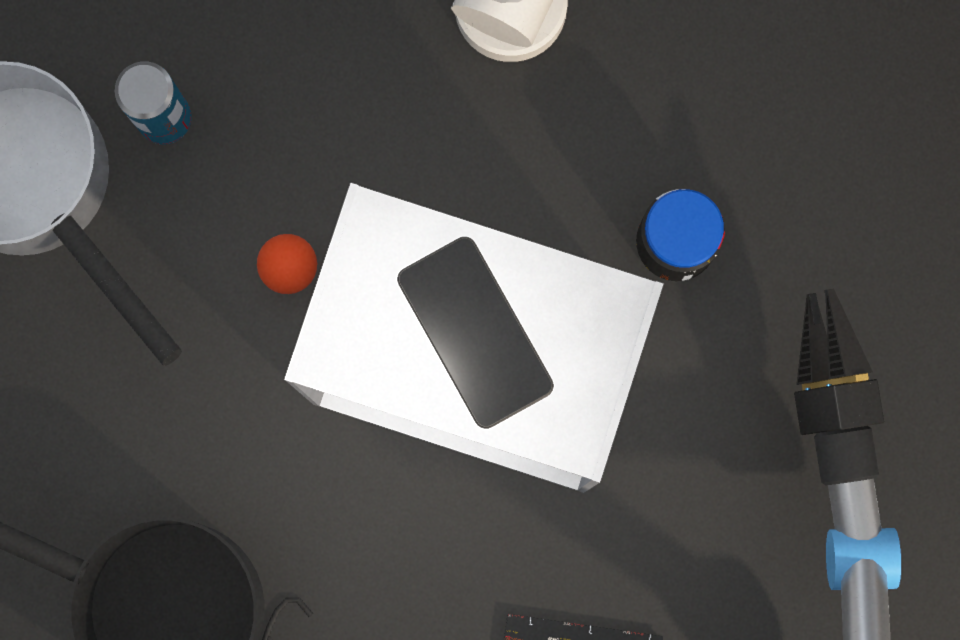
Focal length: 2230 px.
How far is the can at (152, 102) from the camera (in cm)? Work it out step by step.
True span ≈ 5.0 cm
Edges: (131, 120), (175, 85)
Span in the image = √((175 − 131)² + (120 − 85)²) = 56 px
Depth = focal length × true span / span in the image = 2230 × 5.0 / 56 = 199.1 cm
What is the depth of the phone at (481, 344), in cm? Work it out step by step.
True span ≈ 14.8 cm
Edges: (430, 253), (519, 411)
Span in the image = √((519 − 430)² + (411 − 253)²) = 181 px
Depth = focal length × true span / span in the image = 2230 × 14.8 / 181 = 182.3 cm
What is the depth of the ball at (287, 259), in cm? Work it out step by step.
True span ≈ 5.5 cm
Edges: (287, 234), (287, 293)
Span in the image = 293 − 234 = 59 px
Depth = focal length × true span / span in the image = 2230 × 5.5 / 59 = 207.9 cm
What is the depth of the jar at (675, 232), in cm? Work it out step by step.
True span ≈ 7.6 cm
Edges: (643, 216), (717, 253)
Span in the image = √((717 − 643)² + (253 − 216)²) = 83 px
Depth = focal length × true span / span in the image = 2230 × 7.6 / 83 = 204.2 cm
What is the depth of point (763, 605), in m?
2.097
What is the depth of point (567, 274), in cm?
182.3
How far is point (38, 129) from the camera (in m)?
2.142
